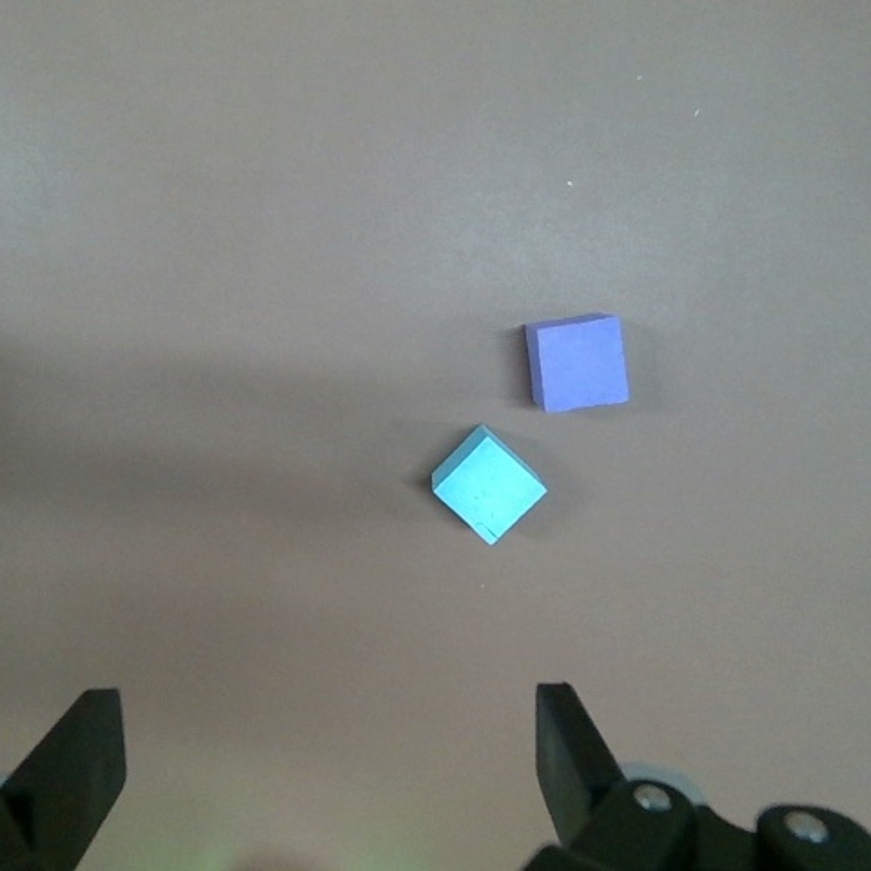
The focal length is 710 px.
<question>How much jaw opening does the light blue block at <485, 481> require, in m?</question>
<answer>~0.070 metres</answer>
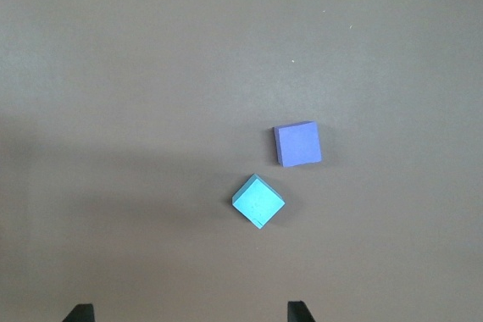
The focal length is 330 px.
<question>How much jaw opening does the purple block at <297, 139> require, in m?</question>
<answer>~0.065 metres</answer>
